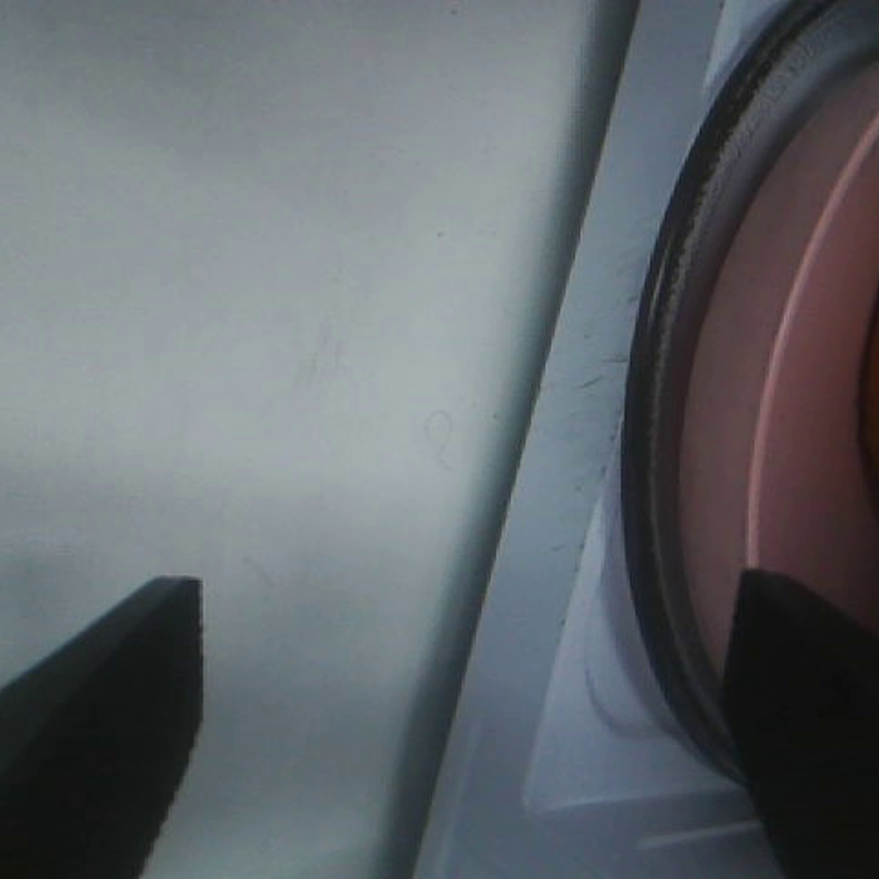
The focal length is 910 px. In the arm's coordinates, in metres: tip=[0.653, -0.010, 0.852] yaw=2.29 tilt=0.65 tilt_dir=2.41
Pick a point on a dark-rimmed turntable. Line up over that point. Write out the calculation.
Dark-rimmed turntable: at (661, 475)
Where the gripper would land: (174, 438)
Gap right in the picture ≈ 0.089 m
Gap up in the picture ≈ -0.010 m
Picture right, in the arm's axes = (cos(yaw), sin(yaw)) = (cos(2.29), sin(2.29)) = (-0.659, 0.752)
Picture up, in the arm's axes = (-sin(yaw), cos(yaw)) = (-0.752, -0.659)
Move = gap right × picture right + gap up × picture up = 0.089 × (-0.659, 0.752) + (-0.010) × (-0.752, -0.659) = (-0.051, 0.074) m
Target = tip + move = (0.653, -0.010) + (-0.051, 0.074) = (0.602, 0.064) m
Length of the move = √((-0.051)² + 0.074²) = 0.090 m
Already lined up (within 0.02 m)? 0.090 ≥ 0.02, so no
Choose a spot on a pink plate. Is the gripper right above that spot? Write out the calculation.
Pink plate: at (797, 365)
Where the gripper would land: (174, 438)
Gap right in the picture ≈ 0.149 m
Gap up in the picture ≈ 0.006 m
Picture right, in the arm's axes = (cos(yaw), sin(yaw)) = (cos(2.29), sin(2.29)) = (-0.659, 0.752)
Picture up, in the arm's axes = (-sin(yaw), cos(yaw)) = (-0.752, -0.659)
Move = gap right × picture right + gap up × picture up = 0.149 × (-0.659, 0.752) + 0.006 × (-0.752, -0.659) = (-0.103, 0.108) m
Target = tip + move = (0.653, -0.010) + (-0.103, 0.108) = (0.550, 0.098) m
Length of the move = √((-0.103)² + 0.108²) = 0.149 m
Lined up (within 0.02 m)? 0.149 ≥ 0.02, so no
